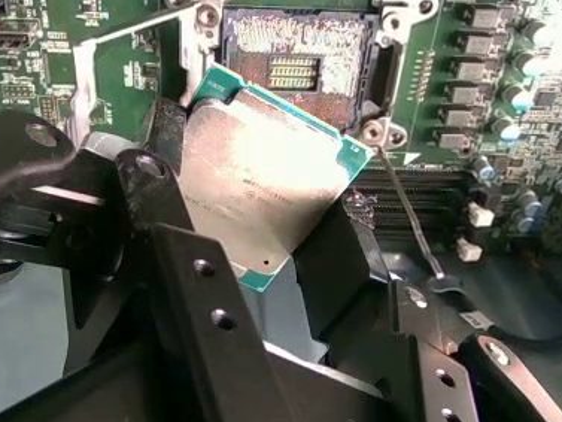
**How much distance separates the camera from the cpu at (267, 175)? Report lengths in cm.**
14.3 centimetres.

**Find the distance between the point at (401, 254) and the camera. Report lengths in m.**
0.301 metres.

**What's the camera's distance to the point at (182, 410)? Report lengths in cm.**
6.9 centimetres.

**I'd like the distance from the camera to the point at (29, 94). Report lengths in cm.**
23.5 centimetres.

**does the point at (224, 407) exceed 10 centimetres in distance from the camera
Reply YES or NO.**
NO.

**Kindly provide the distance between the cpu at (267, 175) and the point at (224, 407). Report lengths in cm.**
8.3 centimetres.

